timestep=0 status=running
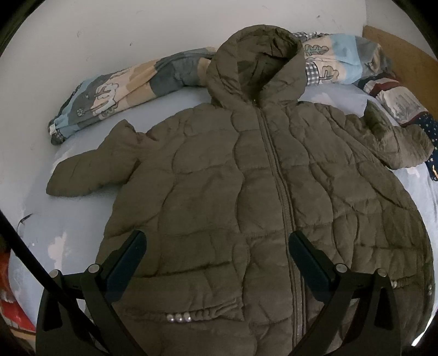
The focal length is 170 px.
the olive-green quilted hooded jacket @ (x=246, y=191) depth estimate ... 21 cm
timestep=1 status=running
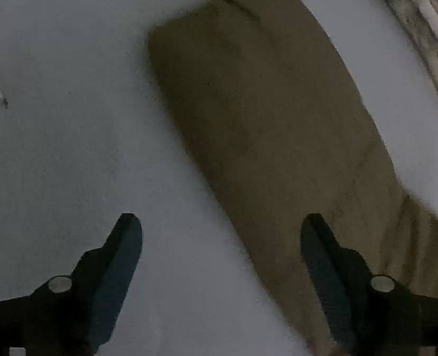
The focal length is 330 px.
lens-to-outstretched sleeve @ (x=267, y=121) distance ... 17 cm
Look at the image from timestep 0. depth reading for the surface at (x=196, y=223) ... 19 cm
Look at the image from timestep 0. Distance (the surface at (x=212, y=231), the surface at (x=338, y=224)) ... 15 cm
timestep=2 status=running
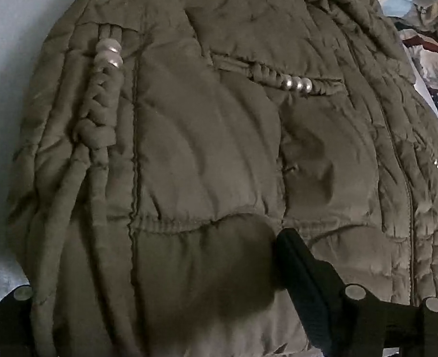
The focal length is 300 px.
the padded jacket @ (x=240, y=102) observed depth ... 14 cm
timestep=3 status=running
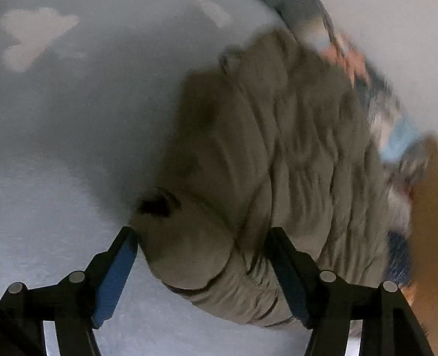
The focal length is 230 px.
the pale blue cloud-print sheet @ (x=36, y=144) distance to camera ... 14 cm
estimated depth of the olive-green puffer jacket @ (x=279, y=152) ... 17 cm
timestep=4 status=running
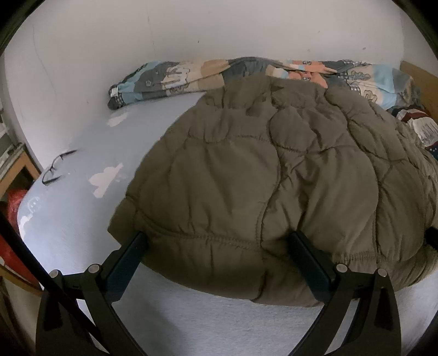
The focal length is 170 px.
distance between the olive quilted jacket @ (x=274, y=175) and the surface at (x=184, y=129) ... 12 cm
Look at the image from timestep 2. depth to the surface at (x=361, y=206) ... 17 cm
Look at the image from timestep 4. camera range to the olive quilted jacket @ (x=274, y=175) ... 12 cm
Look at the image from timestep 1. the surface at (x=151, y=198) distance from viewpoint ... 16 cm
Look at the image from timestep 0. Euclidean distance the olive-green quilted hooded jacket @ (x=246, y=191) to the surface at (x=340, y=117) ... 31 cm
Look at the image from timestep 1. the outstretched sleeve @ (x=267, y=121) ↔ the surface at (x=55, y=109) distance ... 11 cm
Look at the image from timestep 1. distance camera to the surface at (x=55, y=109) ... 14 cm
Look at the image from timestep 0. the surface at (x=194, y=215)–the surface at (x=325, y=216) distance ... 16 cm
